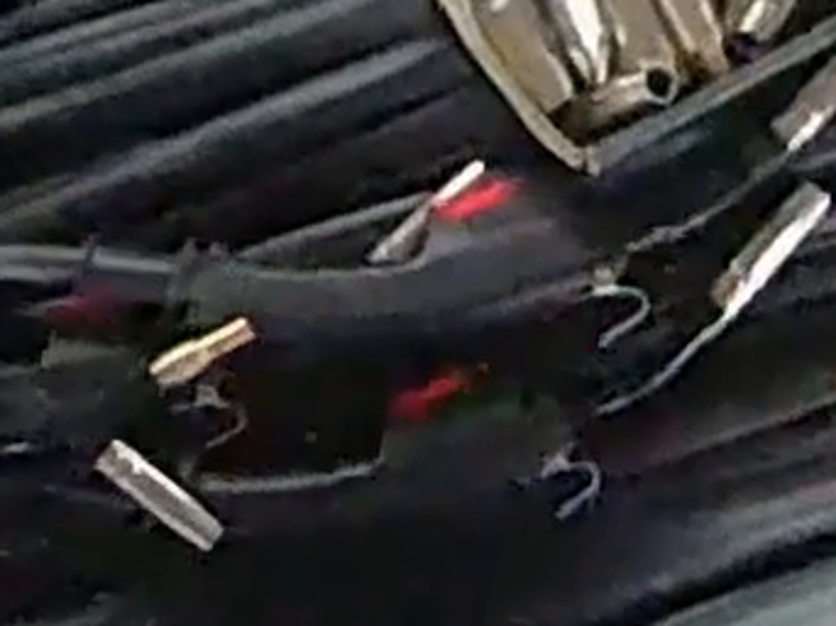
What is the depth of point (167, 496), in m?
0.624
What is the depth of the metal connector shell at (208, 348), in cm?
52.7
